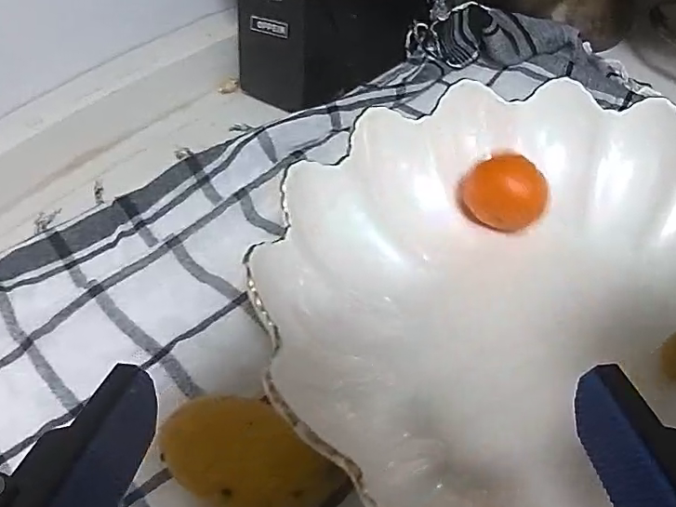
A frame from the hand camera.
Could the gripper sweep through the whole right half of the photo and hit the orange at (503, 192)? Yes
Using clock directions with 12 straight ahead, is the orange at (503, 192) nearer 9 o'clock or 3 o'clock for someone behind the camera facing the same way? 3 o'clock
